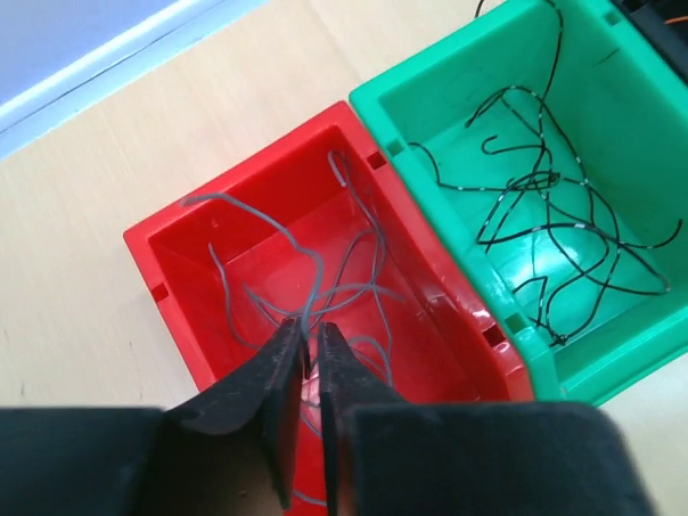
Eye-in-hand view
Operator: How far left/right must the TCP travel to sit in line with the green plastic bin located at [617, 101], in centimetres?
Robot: 14.3 right
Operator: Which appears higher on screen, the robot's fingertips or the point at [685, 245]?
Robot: the point at [685, 245]
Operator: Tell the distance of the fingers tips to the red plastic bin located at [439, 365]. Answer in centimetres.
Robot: 12.2
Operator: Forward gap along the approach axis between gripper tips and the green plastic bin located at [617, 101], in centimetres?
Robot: 11.3
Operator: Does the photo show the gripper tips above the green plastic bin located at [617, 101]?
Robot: no
